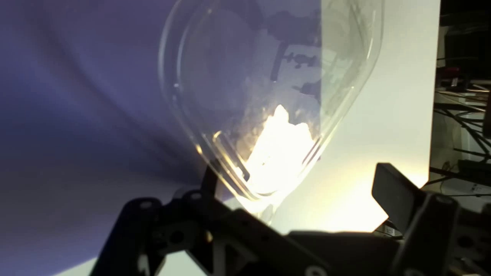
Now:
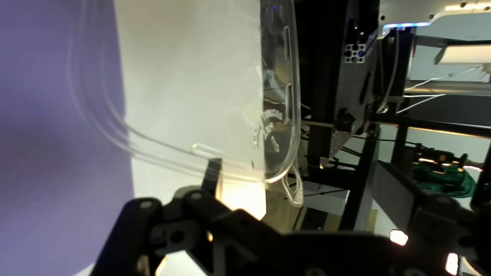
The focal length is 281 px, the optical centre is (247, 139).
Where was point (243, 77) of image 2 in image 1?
[420, 18]
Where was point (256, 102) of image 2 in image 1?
[430, 50]
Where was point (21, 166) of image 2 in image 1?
[253, 74]
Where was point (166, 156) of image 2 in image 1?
[345, 90]
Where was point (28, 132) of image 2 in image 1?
[259, 46]
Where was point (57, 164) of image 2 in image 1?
[273, 78]
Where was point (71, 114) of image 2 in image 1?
[284, 35]
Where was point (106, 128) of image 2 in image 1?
[305, 52]
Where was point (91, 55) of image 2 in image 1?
out of view
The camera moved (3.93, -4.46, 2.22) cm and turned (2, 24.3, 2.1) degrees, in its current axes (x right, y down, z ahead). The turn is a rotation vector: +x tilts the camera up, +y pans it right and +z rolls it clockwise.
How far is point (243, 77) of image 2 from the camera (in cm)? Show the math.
Same point in image 1: (420, 18)
Lens distortion: small
Without the rotation = (420, 18) rotated by (-2, -24.3, -2.1) degrees = (278, 42)
Disparity in x = 278 - 243 = 35 px
Pixels from centre = 278 - 247 = 31 px
Depth = (focal length * move right - pixels from centre * move ahead) / disparity = (281 * 3.93 - 31 * 2.22) / 35 = (1104.33 - 68.82) / 35 = 1035.51 / 35 = 29.6 cm
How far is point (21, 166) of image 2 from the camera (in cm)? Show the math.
Same point in image 1: (253, 74)
Lens distortion: small
Without the rotation = (253, 74) rotated by (-2, -24.3, -2.1) degrees = (125, 81)
Disparity in x = 125 - 21 = 104 px
Pixels from centre = 125 - 247 = -122 px
Depth = (focal length * move right - pixels from centre * move ahead) / disparity = (281 * 3.93 - (-122) * 2.22) / 104 = (1104.33 - (-270.84)) / 104 = 1375.17 / 104 = 13.2 cm
